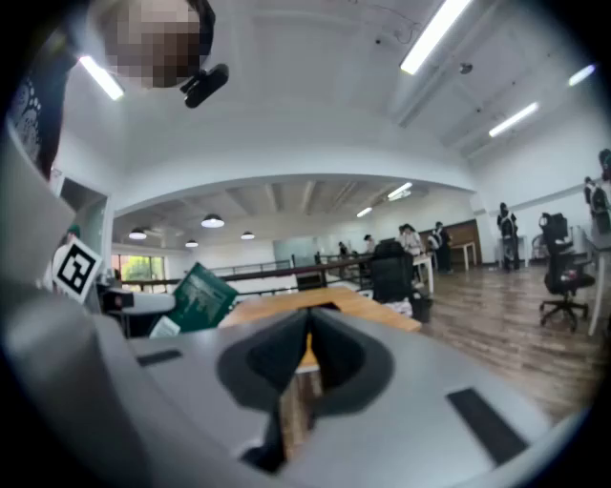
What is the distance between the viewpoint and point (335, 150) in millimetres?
1908

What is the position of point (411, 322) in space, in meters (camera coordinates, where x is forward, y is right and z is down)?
(0.521, 0.470, 0.389)

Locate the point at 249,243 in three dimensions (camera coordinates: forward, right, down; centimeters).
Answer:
(682.5, -298.7, 26.6)

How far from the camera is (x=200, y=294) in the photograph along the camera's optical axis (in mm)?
195

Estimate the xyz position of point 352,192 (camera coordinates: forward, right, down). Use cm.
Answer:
(547.0, 172.0, -185.0)

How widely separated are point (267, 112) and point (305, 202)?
4634mm

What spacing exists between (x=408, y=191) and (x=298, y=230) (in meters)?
5.06

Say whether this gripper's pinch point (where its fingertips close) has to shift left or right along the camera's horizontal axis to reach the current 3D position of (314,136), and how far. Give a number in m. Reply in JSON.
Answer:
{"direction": "right", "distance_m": 0.079}

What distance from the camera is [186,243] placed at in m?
5.95

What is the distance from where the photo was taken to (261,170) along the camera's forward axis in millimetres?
1699

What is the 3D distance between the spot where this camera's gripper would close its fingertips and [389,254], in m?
1.66

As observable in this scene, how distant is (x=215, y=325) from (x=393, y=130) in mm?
3507

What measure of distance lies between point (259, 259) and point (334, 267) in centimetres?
588.1

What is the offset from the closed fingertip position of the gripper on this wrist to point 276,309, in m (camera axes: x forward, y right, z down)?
(0.868, -0.237, 0.469)

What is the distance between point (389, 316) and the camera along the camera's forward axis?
633 mm

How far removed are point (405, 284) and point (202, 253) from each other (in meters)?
8.28

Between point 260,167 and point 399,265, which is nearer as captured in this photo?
point 399,265

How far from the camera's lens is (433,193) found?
13.046 feet

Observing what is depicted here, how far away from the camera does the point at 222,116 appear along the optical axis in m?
1.69

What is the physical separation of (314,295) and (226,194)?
5.13 metres

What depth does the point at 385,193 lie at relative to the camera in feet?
17.67

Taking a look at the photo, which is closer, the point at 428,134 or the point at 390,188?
the point at 428,134

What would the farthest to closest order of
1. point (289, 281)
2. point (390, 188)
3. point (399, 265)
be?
point (289, 281)
point (390, 188)
point (399, 265)

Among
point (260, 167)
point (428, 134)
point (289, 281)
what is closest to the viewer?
point (260, 167)

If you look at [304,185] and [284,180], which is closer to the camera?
[284,180]

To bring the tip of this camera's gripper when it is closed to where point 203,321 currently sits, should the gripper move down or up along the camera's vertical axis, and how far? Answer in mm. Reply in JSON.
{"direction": "down", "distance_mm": 85}

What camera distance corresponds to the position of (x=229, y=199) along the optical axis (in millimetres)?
5141
